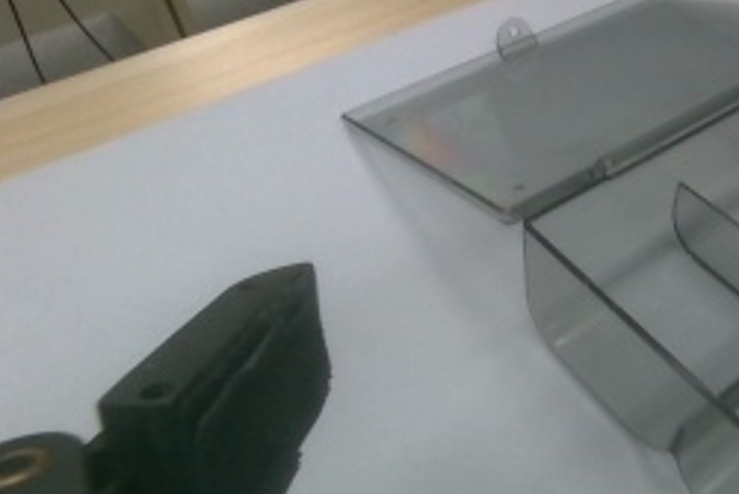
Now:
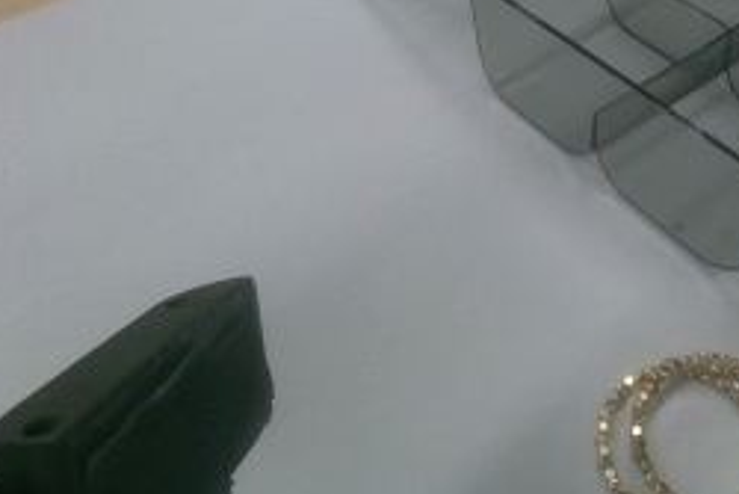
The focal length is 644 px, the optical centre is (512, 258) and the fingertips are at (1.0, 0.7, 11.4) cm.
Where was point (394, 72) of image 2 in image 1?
[420, 297]
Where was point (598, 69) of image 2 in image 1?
[675, 374]
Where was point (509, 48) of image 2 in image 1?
[563, 305]
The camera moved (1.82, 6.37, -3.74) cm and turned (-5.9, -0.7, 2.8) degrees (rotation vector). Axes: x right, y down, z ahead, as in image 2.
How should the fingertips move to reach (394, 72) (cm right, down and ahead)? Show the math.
Match in image 1: (420, 297)
Lens distortion: small
Corrected for the turn = (420, 297) rotated by (5.9, 0.7, -2.8) degrees = (429, 235)
Parallax in y = 235 - 72 = 163 px
Pixels from centre = 235 - 258 = -23 px
Depth = (focal length · move down - pixels from centre · move ahead) / parallax = (644 · 6.37 - (-23) · (-3.74)) / 163 = (4102.28 - 86.02) / 163 = 4016.26 / 163 = 24.6 cm
Right of the camera = (x - centre x) · depth / focal length = (394 - 512) · 24.6 / 644 = -4.5 cm
Down from the camera = (y - centre y) · depth / focal length = (72 - 258) · 24.6 / 644 = -7.1 cm
From the fingertips = (right, down, depth) - fingertips = (-4.5, -7.1, 24.6) - (1.0, 0.7, 11.4) = (-5.5, -7.8, 13.2) cm
Between the fingers? no
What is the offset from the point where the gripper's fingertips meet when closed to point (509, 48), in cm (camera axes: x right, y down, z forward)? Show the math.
Match in image 1: (563, 305)
Lens distortion: small
Corrected for the turn = (563, 305) rotated by (5.9, 0.7, -2.8) degrees = (571, 236)
Parallax in y = 236 - 48 = 188 px
Pixels from centre = 236 - 258 = -22 px
Depth = (focal length · move down - pixels from centre · move ahead) / parallax = (644 · 6.37 - (-22) · (-3.74)) / 188 = (4102.28 - 82.28) / 188 = 4020 / 188 = 21.4 cm
Right of the camera = (x - centre x) · depth / focal length = (509 - 512) · 21.4 / 644 = -0.1 cm
Down from the camera = (y - centre y) · depth / focal length = (48 - 258) · 21.4 / 644 = -7.0 cm
From the fingertips = (right, down, depth) - fingertips = (-0.1, -7.0, 21.4) - (1.0, 0.7, 11.4) = (-1.1, -7.7, 10.0) cm
Between the fingers? no
